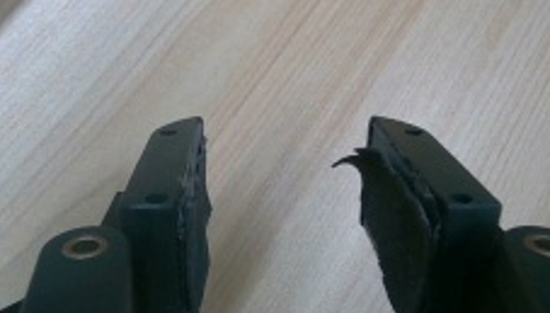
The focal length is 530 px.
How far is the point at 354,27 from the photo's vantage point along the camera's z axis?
0.533 feet

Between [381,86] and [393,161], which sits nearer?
[393,161]

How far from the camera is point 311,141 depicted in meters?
0.150

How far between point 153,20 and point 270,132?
1.80 inches

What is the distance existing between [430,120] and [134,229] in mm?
112

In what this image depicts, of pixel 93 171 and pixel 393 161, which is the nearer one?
pixel 393 161

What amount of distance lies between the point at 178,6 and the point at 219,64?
2.1 centimetres

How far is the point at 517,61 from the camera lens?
6.81 inches

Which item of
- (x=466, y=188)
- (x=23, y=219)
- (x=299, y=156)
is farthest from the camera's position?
(x=299, y=156)

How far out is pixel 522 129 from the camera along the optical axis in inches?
6.59

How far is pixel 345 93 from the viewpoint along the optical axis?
0.513 feet

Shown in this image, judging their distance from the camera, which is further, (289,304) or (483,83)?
(483,83)

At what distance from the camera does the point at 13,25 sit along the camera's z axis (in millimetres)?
139

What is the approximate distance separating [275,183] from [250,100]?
0.024 metres

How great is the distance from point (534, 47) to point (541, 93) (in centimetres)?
1.6

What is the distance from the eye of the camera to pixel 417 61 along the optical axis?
0.165 meters

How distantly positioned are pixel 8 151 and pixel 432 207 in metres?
0.106

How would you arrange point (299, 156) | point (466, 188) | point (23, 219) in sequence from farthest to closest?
1. point (299, 156)
2. point (23, 219)
3. point (466, 188)

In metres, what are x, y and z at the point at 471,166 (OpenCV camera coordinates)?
(0.059, 0.003, 0.160)

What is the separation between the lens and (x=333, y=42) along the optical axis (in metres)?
0.160

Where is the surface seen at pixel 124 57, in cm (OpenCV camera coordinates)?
(-4.2, -2.7, 14.4)

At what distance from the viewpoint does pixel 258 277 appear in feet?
0.452

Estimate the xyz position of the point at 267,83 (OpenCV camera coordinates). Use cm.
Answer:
(-0.2, -2.1, 15.2)
